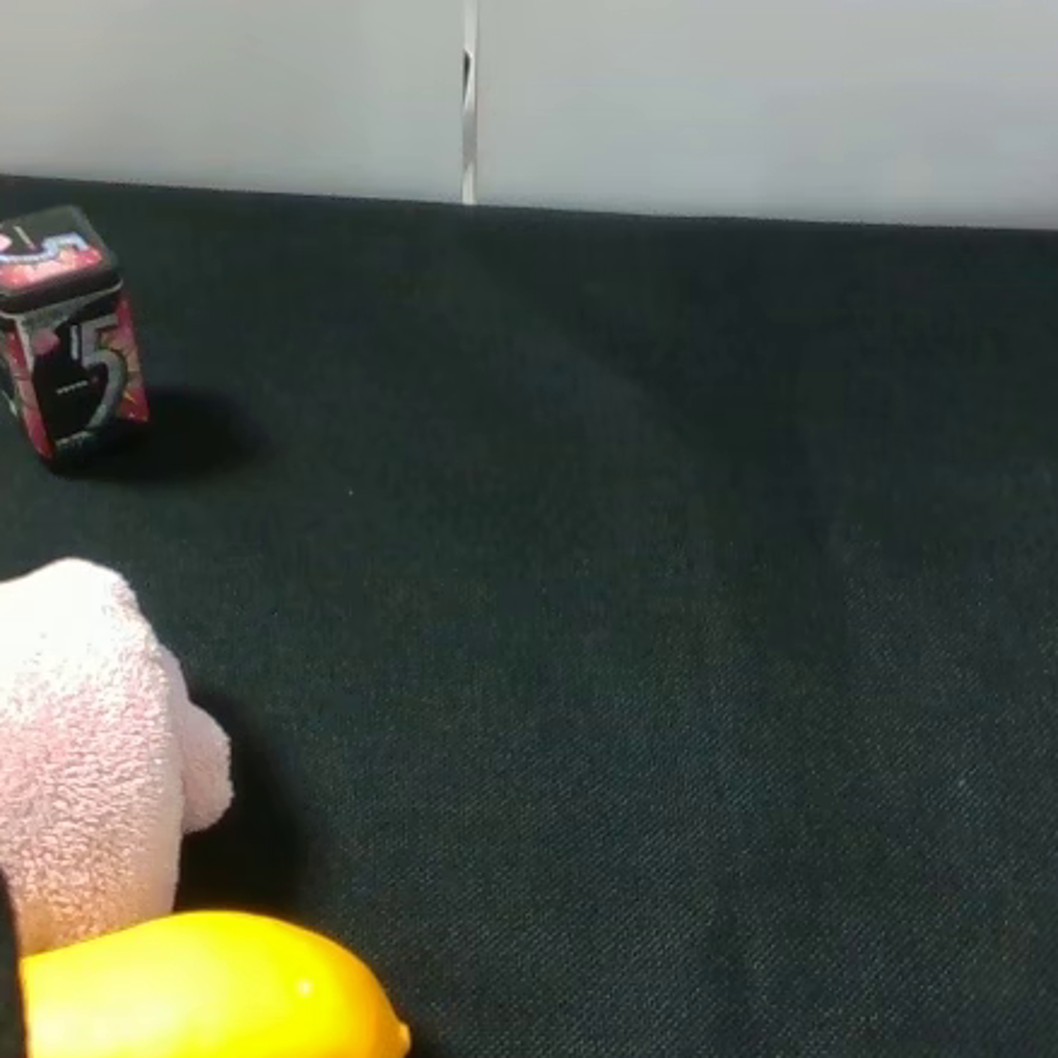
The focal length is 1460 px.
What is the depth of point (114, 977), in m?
0.34
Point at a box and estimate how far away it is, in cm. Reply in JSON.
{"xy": [44, 278], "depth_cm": 47.7}
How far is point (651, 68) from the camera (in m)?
0.64
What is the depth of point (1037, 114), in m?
0.65
